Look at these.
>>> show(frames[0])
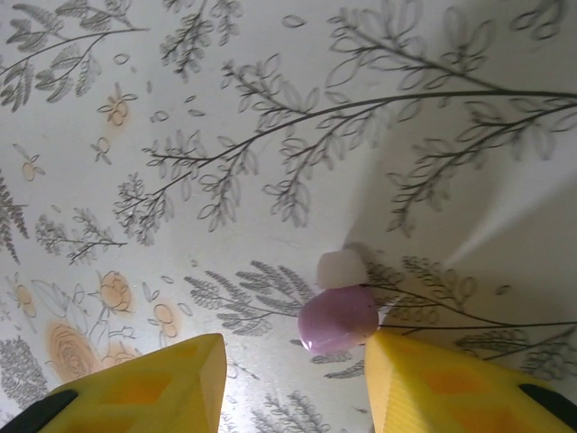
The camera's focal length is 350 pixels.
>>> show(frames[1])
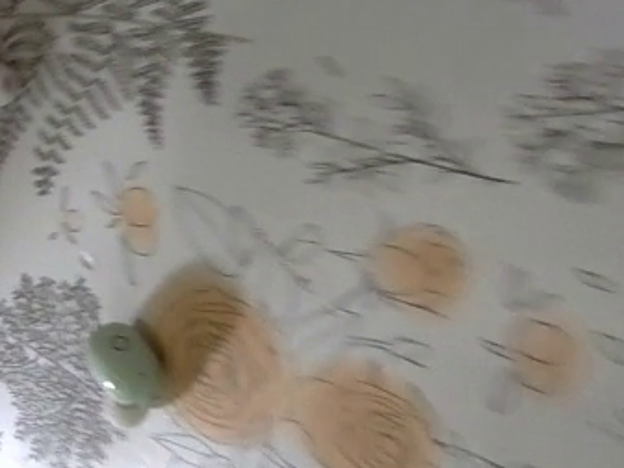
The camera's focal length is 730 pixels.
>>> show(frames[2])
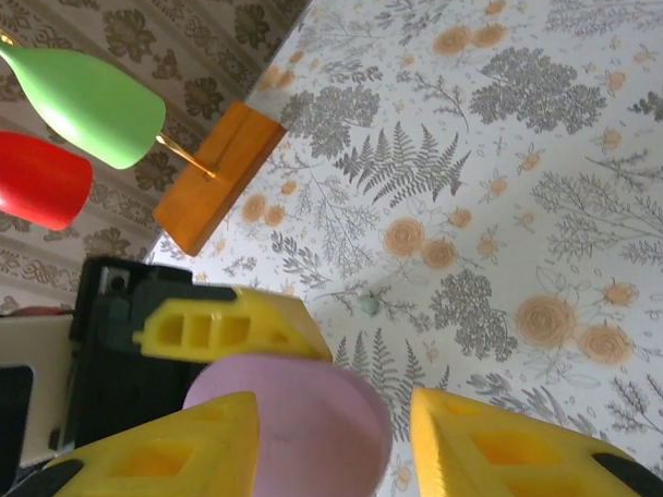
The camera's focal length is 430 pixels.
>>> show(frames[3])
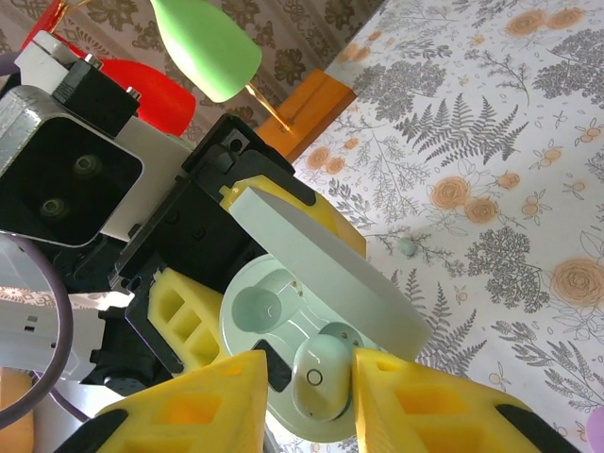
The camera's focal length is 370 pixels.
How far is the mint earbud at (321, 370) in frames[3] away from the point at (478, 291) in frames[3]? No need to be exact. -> Straight line: 29 centimetres.
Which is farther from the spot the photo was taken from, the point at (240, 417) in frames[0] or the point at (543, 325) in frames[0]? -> It's the point at (240, 417) in frames[0].
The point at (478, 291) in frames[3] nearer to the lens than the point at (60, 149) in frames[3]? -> No.
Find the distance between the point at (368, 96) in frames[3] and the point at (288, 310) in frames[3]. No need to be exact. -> It comes to 50 centimetres.
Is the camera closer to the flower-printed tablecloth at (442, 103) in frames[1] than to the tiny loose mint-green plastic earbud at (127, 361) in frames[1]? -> Yes.
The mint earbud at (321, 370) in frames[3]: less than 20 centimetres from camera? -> Yes.
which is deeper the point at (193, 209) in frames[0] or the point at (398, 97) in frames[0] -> Probably the point at (193, 209) in frames[0].
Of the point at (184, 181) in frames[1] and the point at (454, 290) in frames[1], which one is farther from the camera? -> The more distant is the point at (184, 181) in frames[1].
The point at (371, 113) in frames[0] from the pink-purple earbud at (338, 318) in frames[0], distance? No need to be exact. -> ~5 centimetres
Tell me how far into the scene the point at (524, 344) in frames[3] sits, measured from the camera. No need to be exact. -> Approximately 30 centimetres.
